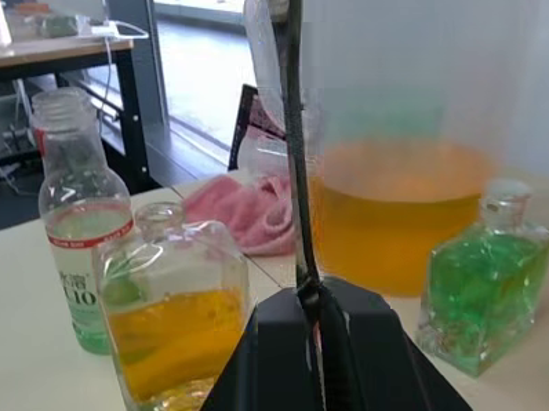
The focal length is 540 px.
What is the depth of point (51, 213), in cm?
37.4
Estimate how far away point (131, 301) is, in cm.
31.6
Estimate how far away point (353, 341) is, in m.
0.07
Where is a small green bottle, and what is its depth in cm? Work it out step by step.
Location: (486, 275)
Endpoints: (461, 369), (510, 181)
Size in the image = √((510 - 461)² + (369 - 181)²) = 194 px
Actual size ≈ 13.8 cm
Distance = focal length × actual size / size in the image = 540 × 13.8 / 194 = 38.4 cm
